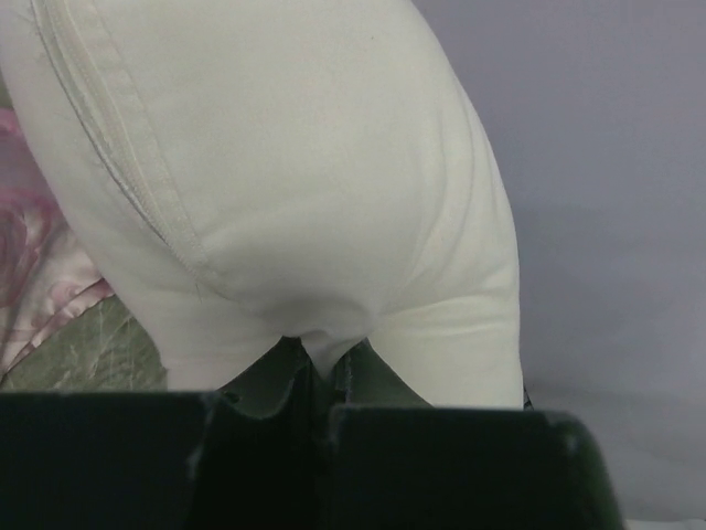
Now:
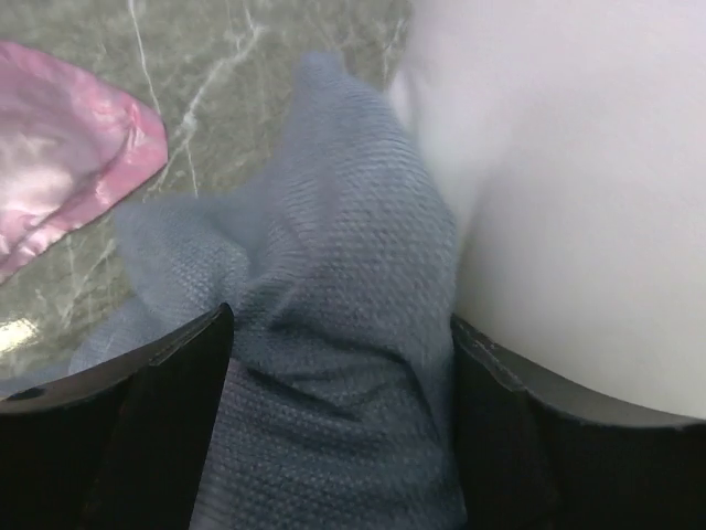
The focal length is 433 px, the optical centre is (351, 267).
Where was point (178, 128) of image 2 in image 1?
hidden
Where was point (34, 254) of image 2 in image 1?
[73, 316]
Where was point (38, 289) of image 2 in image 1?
[72, 346]
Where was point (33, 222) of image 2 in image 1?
[77, 291]
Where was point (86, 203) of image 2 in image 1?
hidden
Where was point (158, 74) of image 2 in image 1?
hidden
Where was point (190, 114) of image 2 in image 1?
hidden
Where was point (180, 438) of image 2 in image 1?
on the gripper
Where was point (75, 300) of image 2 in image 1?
[100, 356]
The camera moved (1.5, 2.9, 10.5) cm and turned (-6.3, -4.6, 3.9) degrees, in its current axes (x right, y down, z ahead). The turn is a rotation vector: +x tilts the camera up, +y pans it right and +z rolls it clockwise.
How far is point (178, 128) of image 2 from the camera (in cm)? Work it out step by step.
In image 1: hidden, so can't triangulate
Depth by eye ≈ 41.0 cm
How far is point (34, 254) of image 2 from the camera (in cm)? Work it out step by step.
In image 1: (73, 316)
Lens distortion: small
Without the rotation = (73, 316) rotated by (6.3, 4.6, -3.9) degrees = (124, 284)
Shift in x = 124 − 34 = 90 px
Pixels from centre = 124 − 351 = -227 px
Depth = (focal length × move right − pixels from centre × move ahead) / shift = (433 × 1.5 − (-227) × 10.5) / 90 = (649.5 − (-2383.5)) / 90 = 3033 / 90 = 33.7 cm
